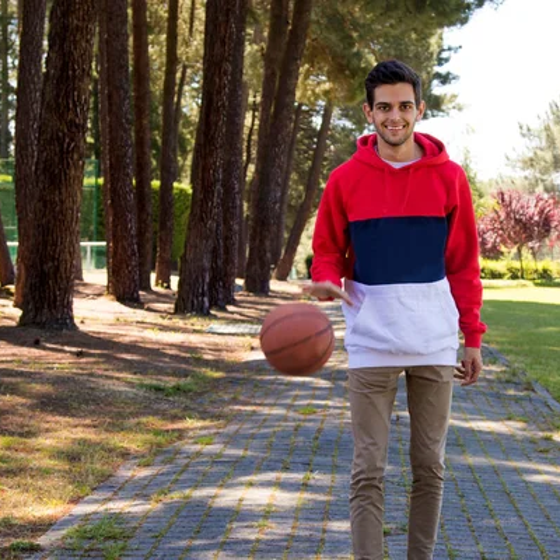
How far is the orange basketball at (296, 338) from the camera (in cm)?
448.0
